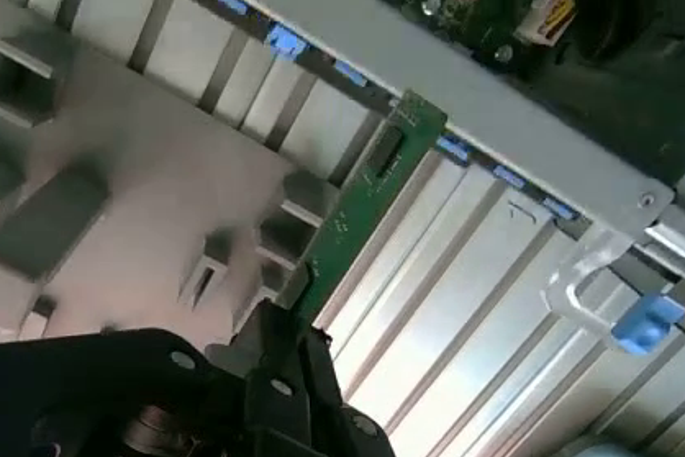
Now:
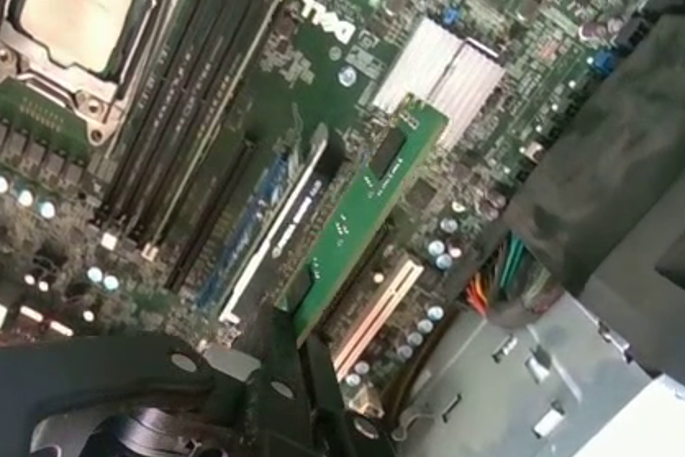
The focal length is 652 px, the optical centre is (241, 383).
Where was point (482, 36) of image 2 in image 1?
out of view
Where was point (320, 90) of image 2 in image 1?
out of view
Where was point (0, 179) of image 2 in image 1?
out of view
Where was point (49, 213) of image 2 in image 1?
out of view
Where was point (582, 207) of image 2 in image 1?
out of view
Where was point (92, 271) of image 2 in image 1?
out of view
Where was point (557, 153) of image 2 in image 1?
out of view
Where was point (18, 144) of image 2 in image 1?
out of view
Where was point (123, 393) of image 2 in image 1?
on the gripper
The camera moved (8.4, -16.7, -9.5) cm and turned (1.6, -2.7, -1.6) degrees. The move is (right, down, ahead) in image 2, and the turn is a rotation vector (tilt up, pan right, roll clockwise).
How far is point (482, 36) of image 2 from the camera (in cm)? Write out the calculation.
Match in image 1: out of view, so can't triangulate
Depth ≈ 28.6 cm
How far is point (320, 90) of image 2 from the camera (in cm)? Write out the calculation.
Match in image 1: out of view, so can't triangulate
Depth ≈ 30.3 cm
